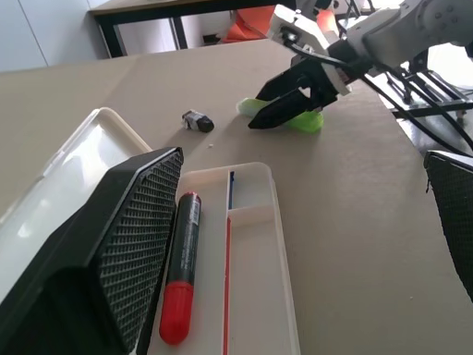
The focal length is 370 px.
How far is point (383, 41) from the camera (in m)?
0.368
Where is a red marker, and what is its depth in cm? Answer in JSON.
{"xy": [175, 313], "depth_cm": 21.9}
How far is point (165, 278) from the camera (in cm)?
25.3
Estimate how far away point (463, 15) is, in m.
0.348
